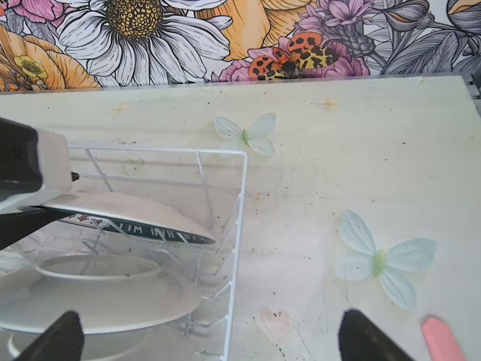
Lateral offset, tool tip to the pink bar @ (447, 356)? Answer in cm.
22.7 to the right
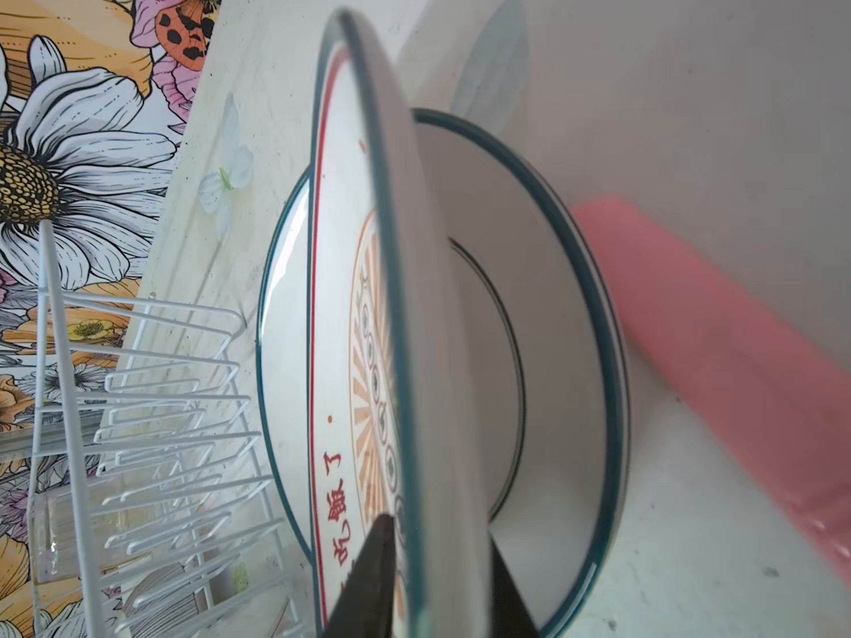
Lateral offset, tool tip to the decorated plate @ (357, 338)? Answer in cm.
2.5 to the left
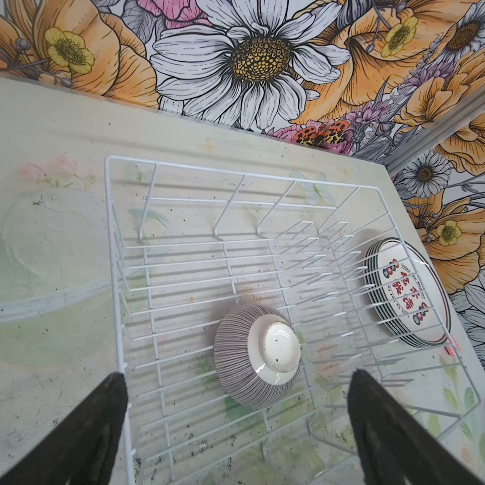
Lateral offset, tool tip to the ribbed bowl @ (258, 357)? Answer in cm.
2.3 to the right
